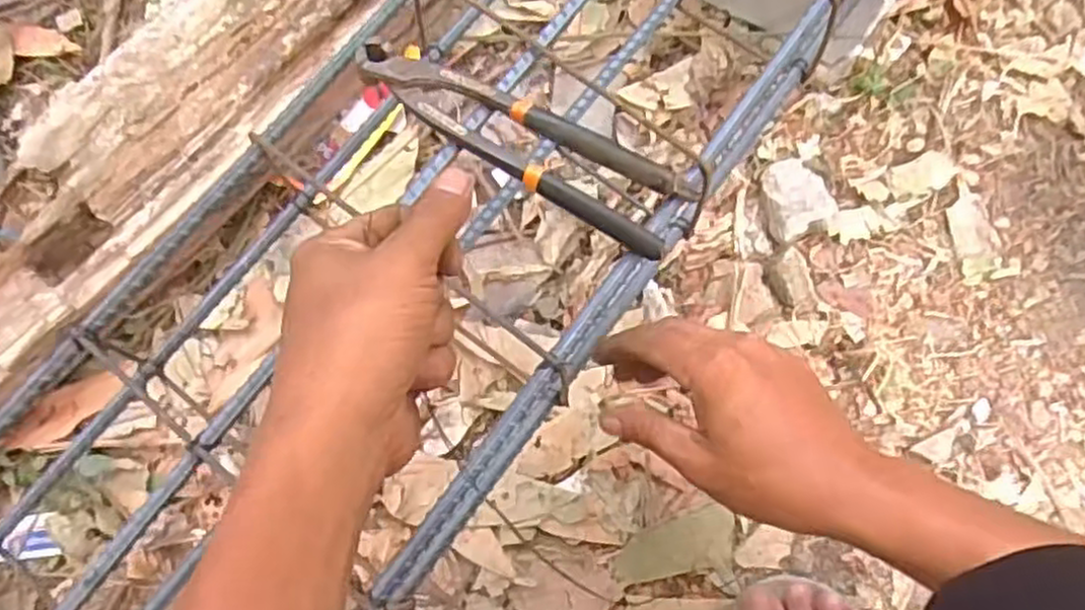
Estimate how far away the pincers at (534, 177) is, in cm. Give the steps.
Edges: (360, 69), (664, 244)
Real size ~ 20.1 cm
Size in pixels = sqrt((664 - 360)**2 + (244 - 69)**2) = 351 px
Focal length ~ 760 px
Depth = focal length * real size / size in pixels = 760 * 20.1 / 351 = 43.5 cm
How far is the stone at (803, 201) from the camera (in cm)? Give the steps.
Edges: (770, 165), (807, 231)
Real size ~ 6.2 cm
Size in pixels = sqrt((807 - 770)**2 + (231 - 165)**2) = 76 px
Depth = focal length * real size / size in pixels = 760 * 6.2 / 76 = 62.0 cm
